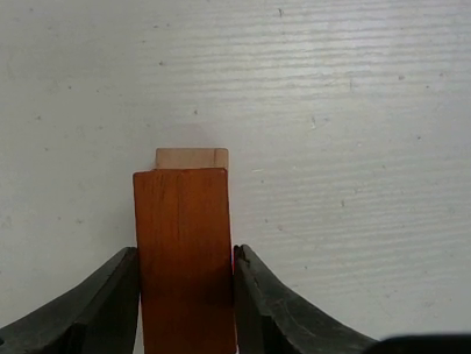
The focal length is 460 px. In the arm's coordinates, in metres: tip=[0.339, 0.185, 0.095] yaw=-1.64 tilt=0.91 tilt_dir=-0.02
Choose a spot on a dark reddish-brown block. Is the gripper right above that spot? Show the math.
Dark reddish-brown block: pixel (184, 267)
Where the gripper would land: (186, 258)
Error right in the picture ~ 0.000 m
Error up in the picture ~ -0.002 m
Picture right, in the arm's axes = (cos(yaw), sin(yaw)) = (cos(-1.64), sin(-1.64)) = (-0.069, -0.998)
Picture up, in the arm's axes = (-sin(yaw), cos(yaw)) = (0.998, -0.069)
Move = error right * picture right + error up * picture up = 0.000 * (-0.069, -0.998) + (-0.002) * (0.998, -0.069) = (-0.002, 0.000) m
Goal = tip + move = (0.339, 0.185) + (-0.002, 0.000) = (0.337, 0.185) m
Length of the move = sqrt((-0.002)**2 + 0.000**2) = 0.002 m
Lined up (within 0.02 m)? 0.002 < 0.02, so yes
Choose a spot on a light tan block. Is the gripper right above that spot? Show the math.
Light tan block: pixel (191, 158)
Where the gripper would land: (186, 258)
Error right in the picture ~ 0.000 m
Error up in the picture ~ 0.036 m
Picture right, in the arm's axes = (cos(yaw), sin(yaw)) = (cos(-1.64), sin(-1.64)) = (-0.069, -0.998)
Picture up, in the arm's axes = (-sin(yaw), cos(yaw)) = (0.998, -0.069)
Move = error right * picture right + error up * picture up = 0.000 * (-0.069, -0.998) + 0.036 * (0.998, -0.069) = (0.036, -0.002) m
Goal = tip + move = (0.339, 0.185) + (0.036, -0.002) = (0.375, 0.183) m
Length of the move = sqrt(0.036**2 + (-0.002)**2) = 0.036 m
Lined up (within 0.02 m)? 0.036 >= 0.02, so no
